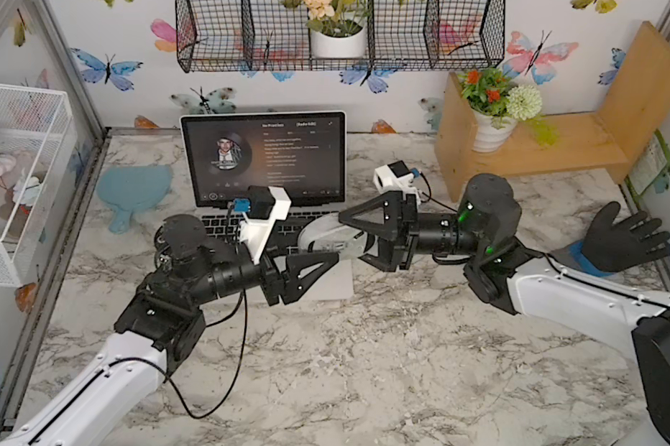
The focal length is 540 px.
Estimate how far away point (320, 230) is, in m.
0.706
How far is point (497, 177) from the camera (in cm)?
67.3
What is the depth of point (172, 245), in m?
0.585
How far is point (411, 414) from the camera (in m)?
0.847
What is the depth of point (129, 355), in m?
0.543
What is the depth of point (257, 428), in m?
0.837
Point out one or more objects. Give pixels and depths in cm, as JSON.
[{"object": "white ribbed flower pot", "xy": [486, 139], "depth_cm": 105.5}, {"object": "wooden desktop shelf", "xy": [532, 148], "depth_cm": 109.4}, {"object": "green artificial plant with flowers", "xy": [492, 91], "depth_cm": 97.6}, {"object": "white pot with beige flowers", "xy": [334, 1], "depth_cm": 84.9}]
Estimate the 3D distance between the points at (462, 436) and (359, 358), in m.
0.195
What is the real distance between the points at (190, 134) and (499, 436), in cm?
72.3
